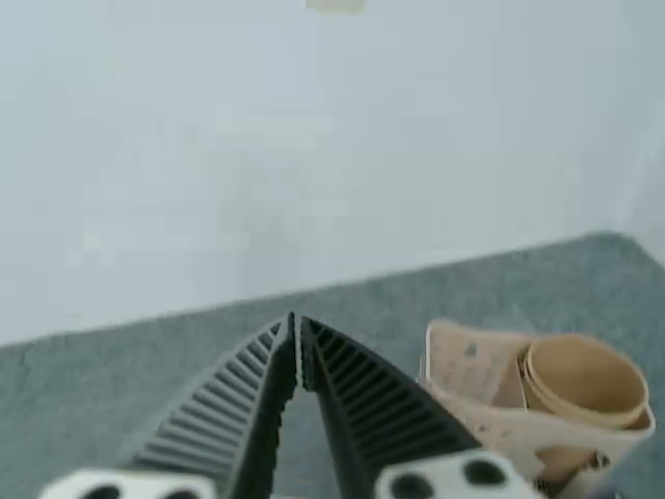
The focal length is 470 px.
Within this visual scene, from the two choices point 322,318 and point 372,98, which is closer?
point 372,98

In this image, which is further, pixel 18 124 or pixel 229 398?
pixel 18 124

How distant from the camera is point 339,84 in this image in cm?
44.7

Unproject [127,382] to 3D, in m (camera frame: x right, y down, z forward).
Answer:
(-0.207, 0.134, 0.479)

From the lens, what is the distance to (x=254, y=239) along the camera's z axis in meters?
0.530

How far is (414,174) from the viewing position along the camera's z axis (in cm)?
54.8

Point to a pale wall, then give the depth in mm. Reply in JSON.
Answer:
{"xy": [313, 156], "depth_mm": 487}

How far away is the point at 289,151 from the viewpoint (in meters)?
0.475

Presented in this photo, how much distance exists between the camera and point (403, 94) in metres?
0.477

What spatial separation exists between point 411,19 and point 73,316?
0.460m

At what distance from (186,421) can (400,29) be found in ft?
1.404

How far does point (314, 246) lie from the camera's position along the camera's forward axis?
22.31 inches

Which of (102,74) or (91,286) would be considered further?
(91,286)

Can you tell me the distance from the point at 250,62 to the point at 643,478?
53.1 centimetres

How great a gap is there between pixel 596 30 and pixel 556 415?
423 millimetres

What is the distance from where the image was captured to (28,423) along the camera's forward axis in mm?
434

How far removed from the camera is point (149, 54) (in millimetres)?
379

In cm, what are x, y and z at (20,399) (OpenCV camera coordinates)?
(-30.0, 14.4, 45.2)
